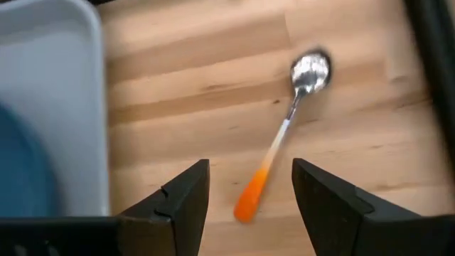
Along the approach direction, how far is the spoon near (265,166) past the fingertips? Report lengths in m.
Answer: around 0.082m
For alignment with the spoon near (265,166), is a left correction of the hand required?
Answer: no
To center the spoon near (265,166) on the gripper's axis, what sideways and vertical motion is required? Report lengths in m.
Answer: 0.018m right and 0.047m down
